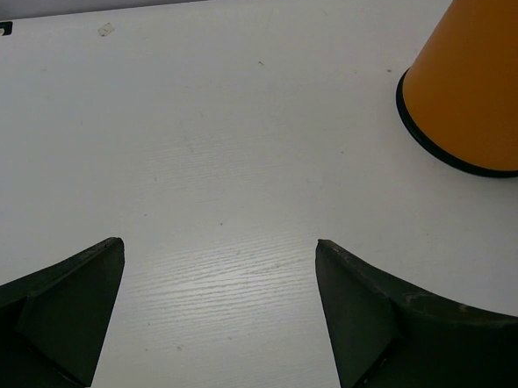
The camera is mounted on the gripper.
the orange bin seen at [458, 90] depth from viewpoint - 16.0 inches
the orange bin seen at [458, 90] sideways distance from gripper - right 10.9 inches
